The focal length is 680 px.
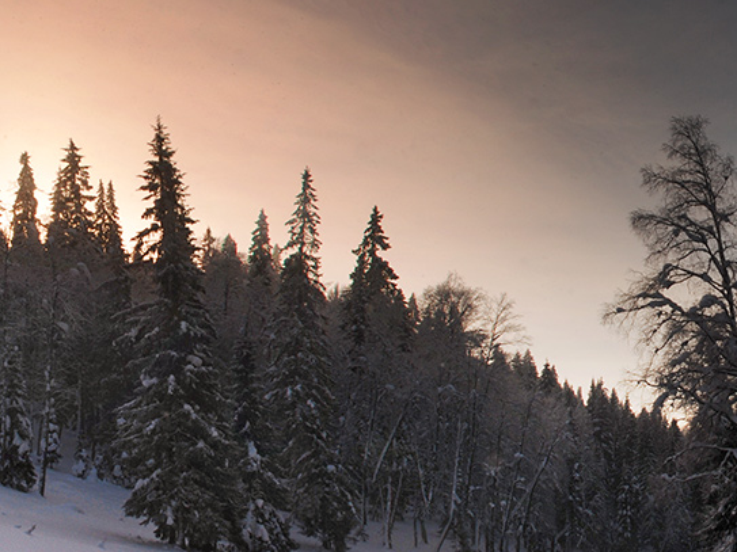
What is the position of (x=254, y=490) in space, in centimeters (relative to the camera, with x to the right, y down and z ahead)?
(-405, 796, 2583)

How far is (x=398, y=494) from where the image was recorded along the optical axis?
38.4m

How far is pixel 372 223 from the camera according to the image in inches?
1730

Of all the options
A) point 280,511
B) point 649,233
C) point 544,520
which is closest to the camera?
point 649,233

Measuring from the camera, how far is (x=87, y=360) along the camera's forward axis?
42.1 meters

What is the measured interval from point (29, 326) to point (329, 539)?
59.3 feet

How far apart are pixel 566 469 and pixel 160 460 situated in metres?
32.5

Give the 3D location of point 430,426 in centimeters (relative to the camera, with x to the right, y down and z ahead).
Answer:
(398, 900, 4050)

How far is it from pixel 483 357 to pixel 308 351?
9.03 meters

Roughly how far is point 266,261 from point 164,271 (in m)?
31.4

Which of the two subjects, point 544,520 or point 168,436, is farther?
point 544,520

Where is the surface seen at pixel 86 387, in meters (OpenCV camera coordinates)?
(-16.58, 6.67, 42.71)

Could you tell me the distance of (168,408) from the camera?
21961mm

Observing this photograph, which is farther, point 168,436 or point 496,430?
point 496,430

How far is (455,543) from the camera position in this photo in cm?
3822

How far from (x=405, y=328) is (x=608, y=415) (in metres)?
25.5

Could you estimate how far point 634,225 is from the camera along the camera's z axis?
1738 cm

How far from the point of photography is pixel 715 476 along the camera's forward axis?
2033 centimetres

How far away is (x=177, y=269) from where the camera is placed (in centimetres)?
2300

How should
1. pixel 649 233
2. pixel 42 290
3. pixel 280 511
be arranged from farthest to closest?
pixel 42 290 → pixel 280 511 → pixel 649 233

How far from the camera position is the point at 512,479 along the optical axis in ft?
120

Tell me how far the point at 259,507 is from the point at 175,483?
15.6 feet

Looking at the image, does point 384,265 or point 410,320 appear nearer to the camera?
point 384,265
